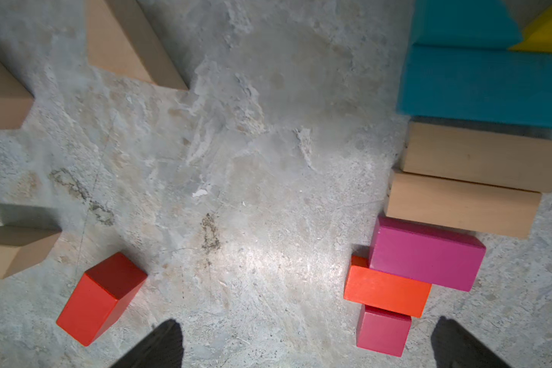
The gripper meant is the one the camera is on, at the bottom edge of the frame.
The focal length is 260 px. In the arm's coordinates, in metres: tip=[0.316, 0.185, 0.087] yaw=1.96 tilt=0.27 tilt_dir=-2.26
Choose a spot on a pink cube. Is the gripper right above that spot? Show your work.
Pink cube: at (383, 331)
Going straight down, the gripper lands at: (322, 256)
Error right in the image: about 0.041 m
Error up in the image: about -0.042 m
Image right, in the arm's axes = (cos(yaw), sin(yaw)) = (cos(1.96), sin(1.96)) = (-0.379, 0.925)
Image up, in the arm's axes = (-sin(yaw), cos(yaw)) = (-0.925, -0.379)
Move = error right * image right + error up * image up = 0.041 * (-0.379, 0.925) + (-0.042) * (-0.925, -0.379) = (0.023, 0.054) m
Goal = tip + move = (0.316, 0.185) + (0.023, 0.054) = (0.339, 0.239) m
Distance to move = sqrt(0.023^2 + 0.054^2) = 0.059 m
Lined up (within 0.02 m)? 0.059 >= 0.02, so no
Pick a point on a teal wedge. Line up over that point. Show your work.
Teal wedge: at (459, 15)
Going straight down, the gripper lands at: (322, 256)
Error right in the image: about 0.058 m
Error up in the image: about 0.120 m
Image right, in the arm's axes = (cos(yaw), sin(yaw)) = (cos(1.96), sin(1.96)) = (-0.379, 0.925)
Image up, in the arm's axes = (-sin(yaw), cos(yaw)) = (-0.925, -0.379)
Move = error right * image right + error up * image up = 0.058 * (-0.379, 0.925) + 0.120 * (-0.925, -0.379) = (-0.133, 0.008) m
Goal = tip + move = (0.316, 0.185) + (-0.133, 0.008) = (0.183, 0.193) m
Distance to move = sqrt((-0.133)^2 + 0.008^2) = 0.133 m
Already lined up (within 0.02 m)? 0.133 >= 0.02, so no
